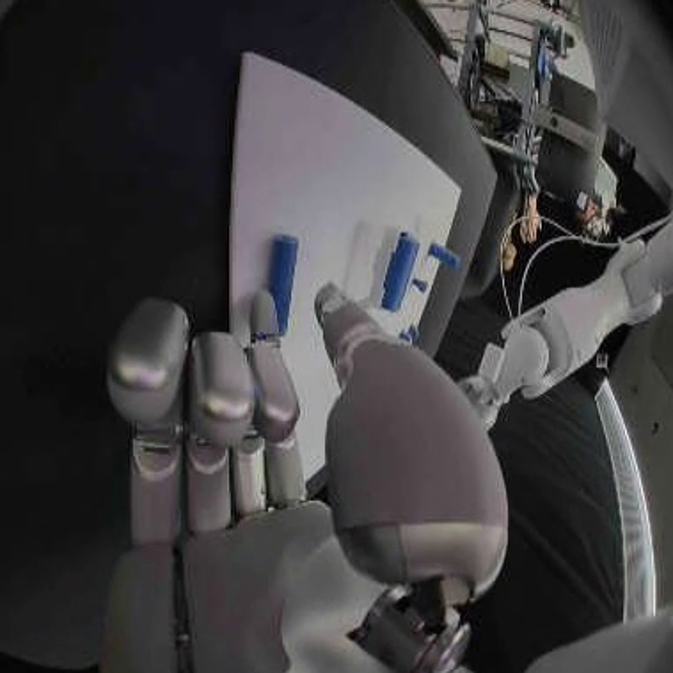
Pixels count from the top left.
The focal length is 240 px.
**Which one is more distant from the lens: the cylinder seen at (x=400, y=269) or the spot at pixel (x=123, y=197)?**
The cylinder seen at (x=400, y=269).

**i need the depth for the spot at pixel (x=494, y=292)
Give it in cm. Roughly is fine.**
248 cm.

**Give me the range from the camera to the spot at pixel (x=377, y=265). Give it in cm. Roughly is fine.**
23 cm.

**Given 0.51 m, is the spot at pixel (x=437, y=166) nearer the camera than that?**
Yes.

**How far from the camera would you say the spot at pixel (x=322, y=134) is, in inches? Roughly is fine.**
5 in.

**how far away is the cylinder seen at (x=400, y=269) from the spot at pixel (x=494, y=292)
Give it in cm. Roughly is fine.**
291 cm.

